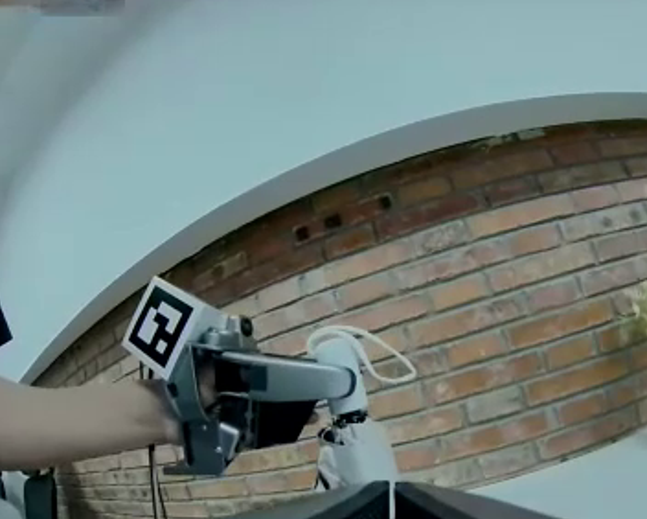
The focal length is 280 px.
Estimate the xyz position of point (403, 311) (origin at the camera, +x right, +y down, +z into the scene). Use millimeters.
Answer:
(152, 98, 512)

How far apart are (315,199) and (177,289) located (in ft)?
1.539

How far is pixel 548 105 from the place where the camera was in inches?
16.20

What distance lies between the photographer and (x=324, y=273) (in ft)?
1.965

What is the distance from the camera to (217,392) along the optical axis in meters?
0.204

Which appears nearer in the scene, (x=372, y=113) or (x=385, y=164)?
(x=372, y=113)

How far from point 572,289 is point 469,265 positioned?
213mm

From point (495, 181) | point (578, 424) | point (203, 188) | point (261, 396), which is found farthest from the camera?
point (203, 188)

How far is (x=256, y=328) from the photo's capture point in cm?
62.9

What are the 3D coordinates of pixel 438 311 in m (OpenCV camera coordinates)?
(0.215, 0.093, 0.487)

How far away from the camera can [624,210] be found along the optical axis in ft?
1.275

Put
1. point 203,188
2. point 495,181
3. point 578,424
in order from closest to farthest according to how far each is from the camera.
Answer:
point 578,424 < point 495,181 < point 203,188

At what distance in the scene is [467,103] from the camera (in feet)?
1.445

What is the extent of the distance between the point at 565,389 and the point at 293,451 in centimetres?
58.4

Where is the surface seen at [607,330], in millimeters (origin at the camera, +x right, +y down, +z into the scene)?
(531, 100, 342)

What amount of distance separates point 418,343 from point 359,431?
0.334 m

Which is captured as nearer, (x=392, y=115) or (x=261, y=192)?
(x=392, y=115)

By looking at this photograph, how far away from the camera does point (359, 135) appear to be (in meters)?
0.497

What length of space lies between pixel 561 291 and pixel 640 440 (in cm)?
34.2

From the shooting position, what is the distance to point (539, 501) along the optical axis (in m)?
0.236

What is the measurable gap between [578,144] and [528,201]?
0.209 m

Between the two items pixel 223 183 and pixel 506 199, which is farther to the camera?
pixel 223 183

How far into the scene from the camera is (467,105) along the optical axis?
0.440m
